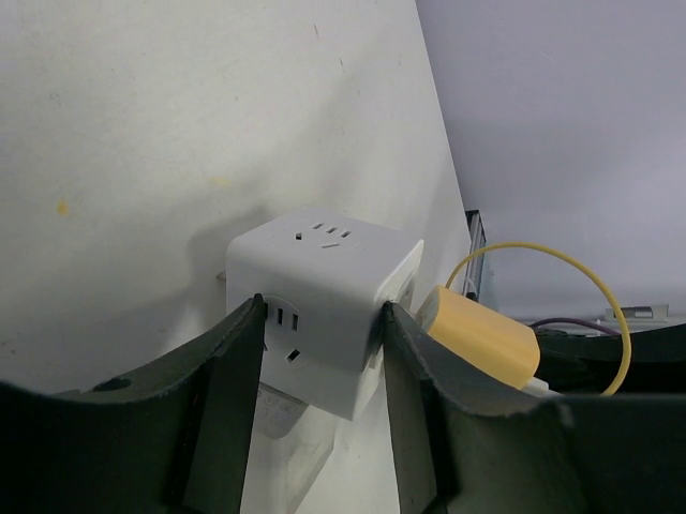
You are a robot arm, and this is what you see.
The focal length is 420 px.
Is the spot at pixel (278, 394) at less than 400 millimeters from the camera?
yes
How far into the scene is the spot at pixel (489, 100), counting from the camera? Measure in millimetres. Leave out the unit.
622
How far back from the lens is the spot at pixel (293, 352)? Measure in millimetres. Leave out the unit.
160
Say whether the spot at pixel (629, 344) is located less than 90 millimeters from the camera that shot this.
no
